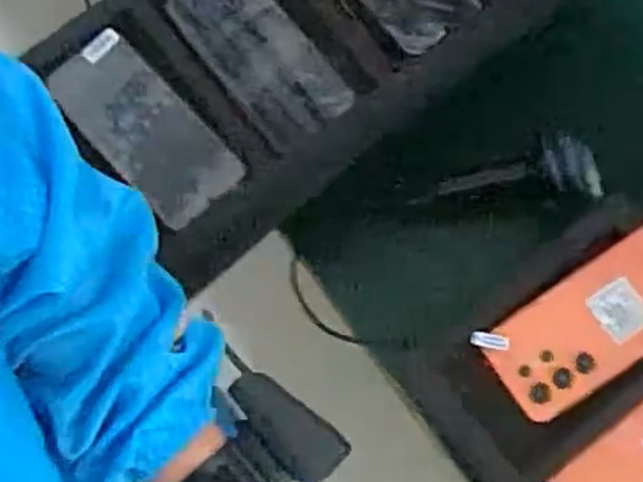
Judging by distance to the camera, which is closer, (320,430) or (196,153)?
(320,430)

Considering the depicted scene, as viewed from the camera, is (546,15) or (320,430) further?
(546,15)

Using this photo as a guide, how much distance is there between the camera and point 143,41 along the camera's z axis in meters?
0.677

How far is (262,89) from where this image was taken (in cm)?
67.2

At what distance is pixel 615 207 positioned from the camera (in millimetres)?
717

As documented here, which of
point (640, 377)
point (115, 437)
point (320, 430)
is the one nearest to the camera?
point (115, 437)

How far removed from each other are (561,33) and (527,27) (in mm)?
28

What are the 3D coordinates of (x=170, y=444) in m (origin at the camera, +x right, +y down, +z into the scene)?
(-0.076, 0.103, 0.424)

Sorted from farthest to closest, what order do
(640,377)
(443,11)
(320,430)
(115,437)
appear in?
(443,11) > (640,377) > (320,430) > (115,437)

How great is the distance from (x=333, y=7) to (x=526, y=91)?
0.179 meters

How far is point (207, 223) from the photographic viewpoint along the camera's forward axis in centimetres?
64.0

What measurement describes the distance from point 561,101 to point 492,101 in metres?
0.059

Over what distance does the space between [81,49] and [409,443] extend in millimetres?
938

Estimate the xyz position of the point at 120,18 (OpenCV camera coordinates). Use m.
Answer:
(-0.162, -0.180, 0.682)

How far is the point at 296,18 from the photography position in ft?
2.253

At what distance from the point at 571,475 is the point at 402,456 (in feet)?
2.652

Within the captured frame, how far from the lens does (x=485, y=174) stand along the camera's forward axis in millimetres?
740

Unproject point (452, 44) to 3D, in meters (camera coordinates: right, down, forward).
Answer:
(0.108, -0.162, 0.681)

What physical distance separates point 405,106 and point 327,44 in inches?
3.20

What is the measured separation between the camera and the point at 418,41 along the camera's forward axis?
2.239 ft

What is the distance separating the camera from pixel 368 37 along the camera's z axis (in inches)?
26.89

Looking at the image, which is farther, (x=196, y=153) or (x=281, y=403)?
(x=196, y=153)

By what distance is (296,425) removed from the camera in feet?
1.493
